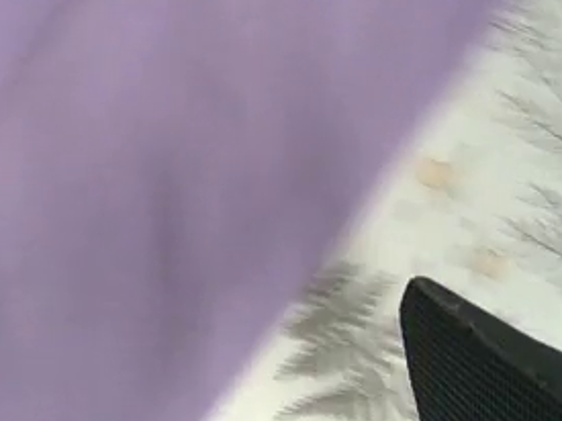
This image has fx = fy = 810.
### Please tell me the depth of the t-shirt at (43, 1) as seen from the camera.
0.245 m

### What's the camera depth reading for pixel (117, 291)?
0.253 m

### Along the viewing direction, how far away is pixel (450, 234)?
0.257 m

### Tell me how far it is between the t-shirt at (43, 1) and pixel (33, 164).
0.052 m

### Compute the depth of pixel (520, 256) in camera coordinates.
0.259 m

